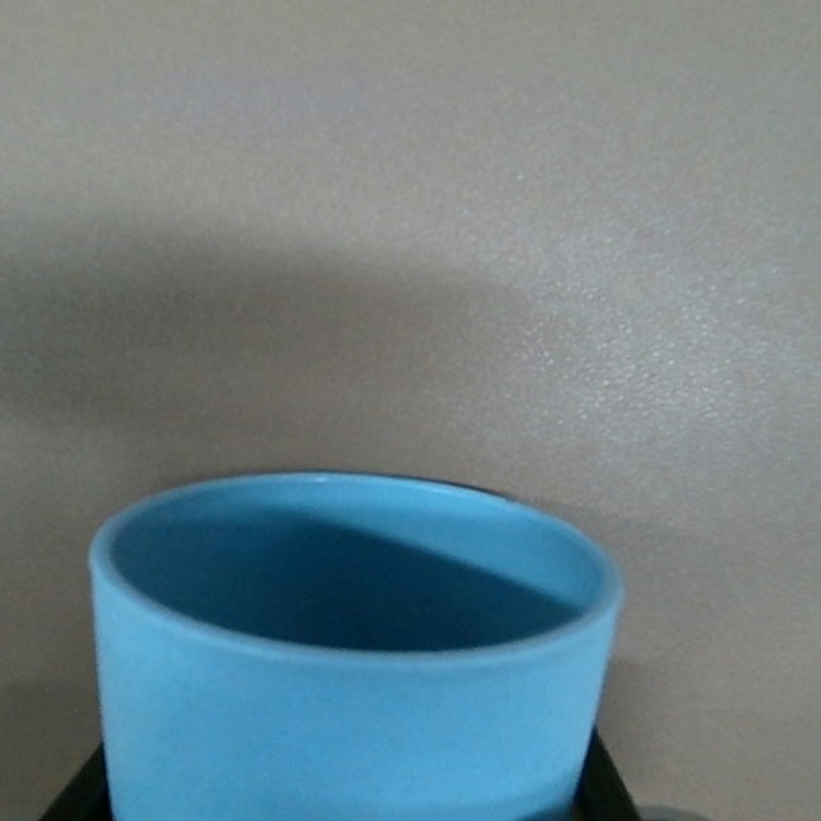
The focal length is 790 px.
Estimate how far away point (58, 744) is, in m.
0.16
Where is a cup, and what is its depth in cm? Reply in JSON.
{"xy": [354, 662], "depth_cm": 9.4}
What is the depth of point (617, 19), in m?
0.14
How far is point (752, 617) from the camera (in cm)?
16.0
